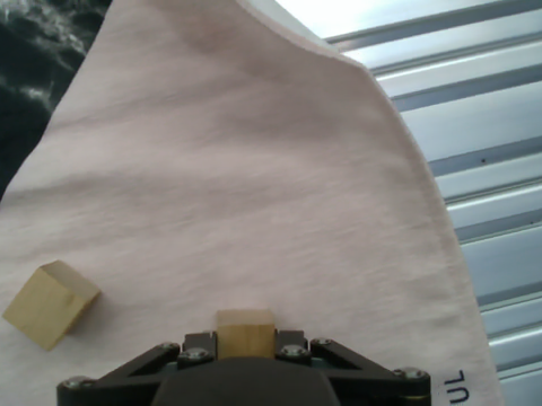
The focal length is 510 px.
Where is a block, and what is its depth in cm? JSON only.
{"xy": [58, 293], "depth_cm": 24.9}
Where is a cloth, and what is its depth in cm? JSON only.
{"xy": [223, 185], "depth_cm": 27.9}
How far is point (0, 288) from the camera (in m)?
0.276
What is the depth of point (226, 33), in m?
0.278
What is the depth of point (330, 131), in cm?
27.8
